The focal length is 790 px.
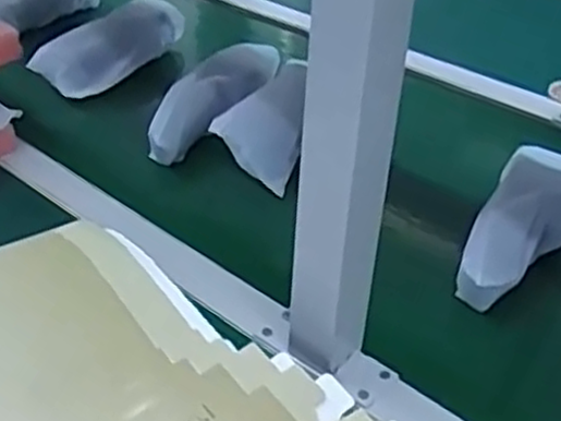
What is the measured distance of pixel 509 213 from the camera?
0.634 meters

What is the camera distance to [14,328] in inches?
19.93

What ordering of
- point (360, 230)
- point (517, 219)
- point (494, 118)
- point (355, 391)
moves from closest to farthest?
point (360, 230) → point (355, 391) → point (517, 219) → point (494, 118)

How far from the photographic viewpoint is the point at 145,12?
92.1 cm

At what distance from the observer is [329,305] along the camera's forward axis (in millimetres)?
509

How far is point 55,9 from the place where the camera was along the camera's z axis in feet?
3.318

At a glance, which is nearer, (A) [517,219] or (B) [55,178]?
(A) [517,219]

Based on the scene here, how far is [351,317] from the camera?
0.532 m

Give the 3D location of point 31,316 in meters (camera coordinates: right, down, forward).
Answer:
(-0.169, 0.072, 0.518)

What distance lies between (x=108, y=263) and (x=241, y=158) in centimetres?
19.4

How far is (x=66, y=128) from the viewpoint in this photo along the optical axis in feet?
2.781

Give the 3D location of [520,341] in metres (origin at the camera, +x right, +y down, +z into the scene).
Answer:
(0.190, 0.106, 0.662)

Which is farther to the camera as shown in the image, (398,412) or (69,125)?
(69,125)

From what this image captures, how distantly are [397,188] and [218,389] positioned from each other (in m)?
0.287

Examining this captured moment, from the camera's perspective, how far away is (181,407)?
0.476 meters

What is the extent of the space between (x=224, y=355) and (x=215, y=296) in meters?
0.081

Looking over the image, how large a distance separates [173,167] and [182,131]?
0.039 metres

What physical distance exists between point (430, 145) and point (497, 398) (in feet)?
0.793

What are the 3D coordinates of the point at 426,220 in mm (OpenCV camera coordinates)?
(121, 9, 688)

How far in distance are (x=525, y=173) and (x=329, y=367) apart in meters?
0.259

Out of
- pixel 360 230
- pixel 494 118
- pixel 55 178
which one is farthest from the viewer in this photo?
pixel 494 118

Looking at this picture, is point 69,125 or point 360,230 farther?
point 69,125

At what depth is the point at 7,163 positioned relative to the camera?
734 mm
